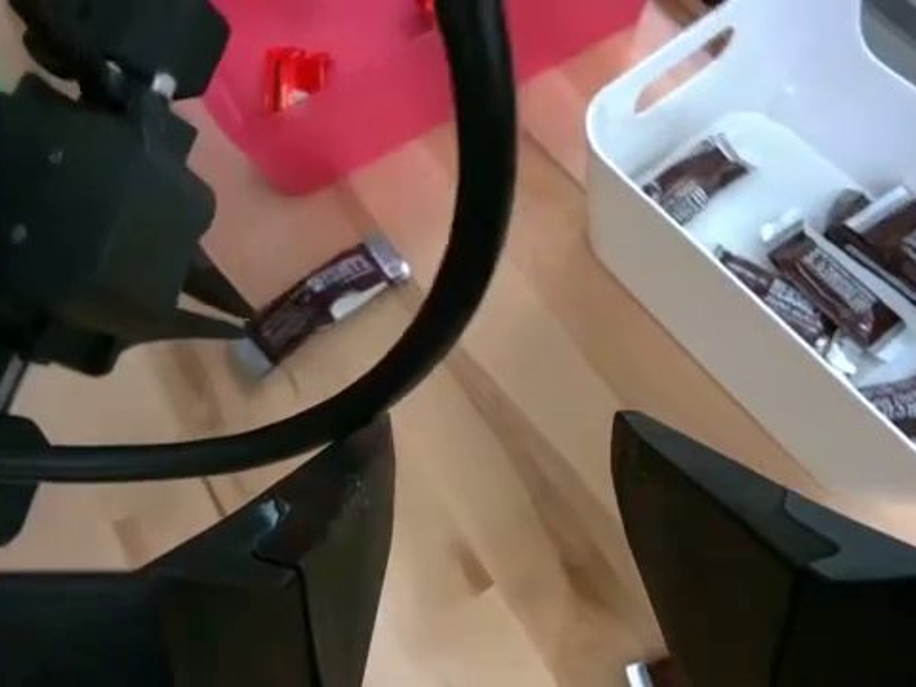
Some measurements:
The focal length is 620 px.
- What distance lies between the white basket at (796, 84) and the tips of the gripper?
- 274 millimeters, roughly.
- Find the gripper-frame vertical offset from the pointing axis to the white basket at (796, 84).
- Shift 66 millimeters up.
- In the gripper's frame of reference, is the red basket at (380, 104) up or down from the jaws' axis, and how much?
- Move 57 millimeters up.
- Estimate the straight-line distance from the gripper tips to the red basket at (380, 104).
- Roughly 232 millimeters.
